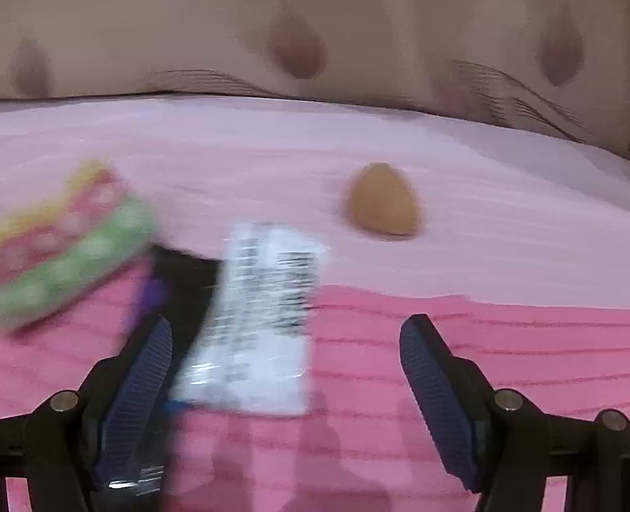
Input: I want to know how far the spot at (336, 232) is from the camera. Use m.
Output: Approx. 0.260 m
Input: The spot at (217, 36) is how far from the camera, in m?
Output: Approx. 0.320 m
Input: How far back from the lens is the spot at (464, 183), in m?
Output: Approx. 0.302 m
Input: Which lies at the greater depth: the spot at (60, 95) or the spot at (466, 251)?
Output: The spot at (60, 95)
